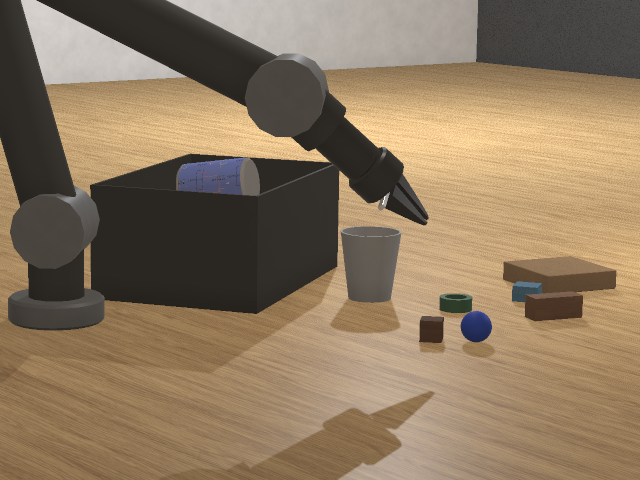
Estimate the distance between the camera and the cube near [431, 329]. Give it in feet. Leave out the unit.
7.8

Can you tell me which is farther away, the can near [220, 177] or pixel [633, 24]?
pixel [633, 24]

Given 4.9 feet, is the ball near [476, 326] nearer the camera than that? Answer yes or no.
no

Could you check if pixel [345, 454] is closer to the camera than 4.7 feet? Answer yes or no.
no

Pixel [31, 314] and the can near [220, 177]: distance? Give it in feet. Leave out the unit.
1.3

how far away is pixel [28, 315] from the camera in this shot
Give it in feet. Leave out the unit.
7.9

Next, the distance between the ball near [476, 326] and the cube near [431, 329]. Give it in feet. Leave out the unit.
0.2

